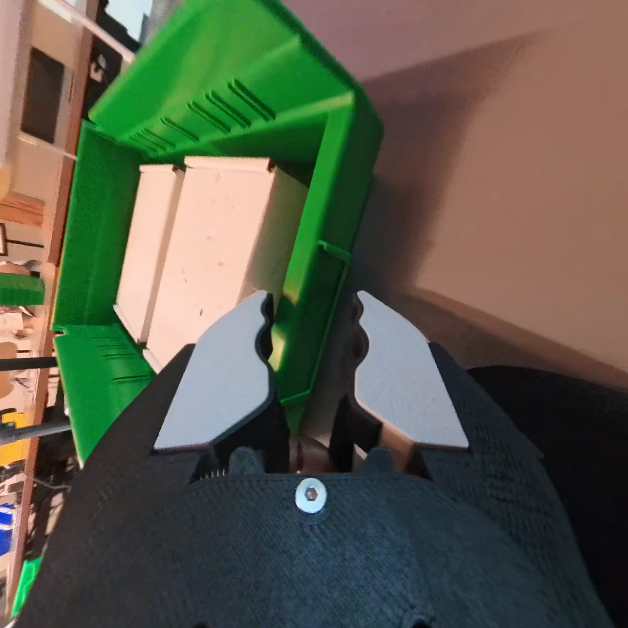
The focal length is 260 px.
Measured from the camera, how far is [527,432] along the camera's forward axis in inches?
3.48

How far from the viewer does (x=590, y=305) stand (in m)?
0.094

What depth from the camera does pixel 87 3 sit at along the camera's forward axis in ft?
3.291

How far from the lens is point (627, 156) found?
92 mm

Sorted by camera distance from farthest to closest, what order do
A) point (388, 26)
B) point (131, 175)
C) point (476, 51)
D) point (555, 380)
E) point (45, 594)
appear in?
point (131, 175) → point (388, 26) → point (476, 51) → point (555, 380) → point (45, 594)

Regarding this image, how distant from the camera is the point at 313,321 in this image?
0.132 m

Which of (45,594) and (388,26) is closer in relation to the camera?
(45,594)

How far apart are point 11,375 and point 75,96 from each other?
1.443 meters

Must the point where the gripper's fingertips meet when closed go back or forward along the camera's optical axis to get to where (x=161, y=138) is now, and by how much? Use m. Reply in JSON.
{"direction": "forward", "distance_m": 0.074}

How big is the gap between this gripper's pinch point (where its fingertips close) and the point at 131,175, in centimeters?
27.3

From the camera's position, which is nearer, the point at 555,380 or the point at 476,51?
the point at 555,380

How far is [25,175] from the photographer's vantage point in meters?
2.518

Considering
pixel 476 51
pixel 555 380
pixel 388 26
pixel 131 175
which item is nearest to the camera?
pixel 555 380

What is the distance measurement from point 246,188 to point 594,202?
0.501ft

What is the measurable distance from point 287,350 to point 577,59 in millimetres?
165

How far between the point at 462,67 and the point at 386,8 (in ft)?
0.259

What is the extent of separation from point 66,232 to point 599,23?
39.3 centimetres

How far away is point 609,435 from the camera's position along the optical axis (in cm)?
7.7

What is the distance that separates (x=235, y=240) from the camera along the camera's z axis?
0.502 feet

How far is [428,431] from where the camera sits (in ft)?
0.210

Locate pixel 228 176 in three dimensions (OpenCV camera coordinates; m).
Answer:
(-0.052, -0.084, 0.161)

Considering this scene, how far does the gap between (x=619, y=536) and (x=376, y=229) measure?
0.476 ft

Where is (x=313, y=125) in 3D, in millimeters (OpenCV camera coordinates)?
(0, -92, 129)

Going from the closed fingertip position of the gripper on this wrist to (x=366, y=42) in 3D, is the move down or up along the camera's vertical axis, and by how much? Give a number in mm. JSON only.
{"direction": "up", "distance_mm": 165}

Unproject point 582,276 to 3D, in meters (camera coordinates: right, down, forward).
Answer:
(0.098, -0.014, 0.096)

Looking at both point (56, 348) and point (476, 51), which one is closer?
point (476, 51)

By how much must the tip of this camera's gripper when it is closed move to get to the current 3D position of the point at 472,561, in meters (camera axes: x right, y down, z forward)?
(0.026, 0.049, -0.102)
